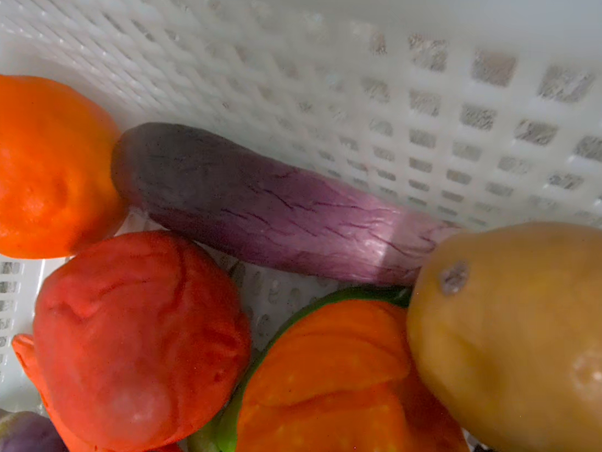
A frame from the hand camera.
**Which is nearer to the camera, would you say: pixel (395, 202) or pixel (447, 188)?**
pixel (447, 188)

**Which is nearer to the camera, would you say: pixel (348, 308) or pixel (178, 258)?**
pixel (348, 308)

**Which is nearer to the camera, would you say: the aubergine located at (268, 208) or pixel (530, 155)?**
pixel (530, 155)

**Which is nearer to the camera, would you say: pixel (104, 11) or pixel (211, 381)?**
pixel (104, 11)

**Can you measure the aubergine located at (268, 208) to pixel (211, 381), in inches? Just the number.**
2.3

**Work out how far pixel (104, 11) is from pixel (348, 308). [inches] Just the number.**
3.8

